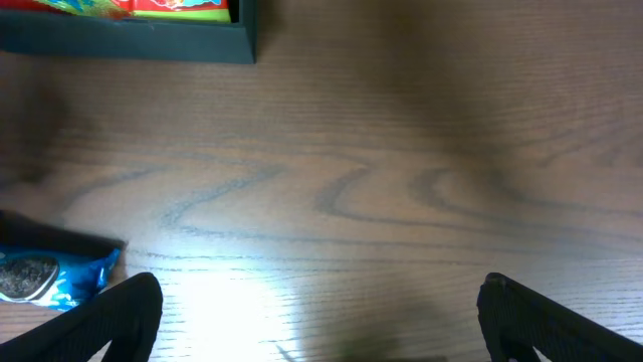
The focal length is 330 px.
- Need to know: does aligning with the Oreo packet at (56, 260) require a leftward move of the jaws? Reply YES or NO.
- YES
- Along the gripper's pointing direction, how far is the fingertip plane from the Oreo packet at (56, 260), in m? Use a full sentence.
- To be level with the Oreo packet at (56, 260), the gripper must still advance 0.125 m.
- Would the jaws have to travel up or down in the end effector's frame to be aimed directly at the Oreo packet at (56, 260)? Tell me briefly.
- Shift down.
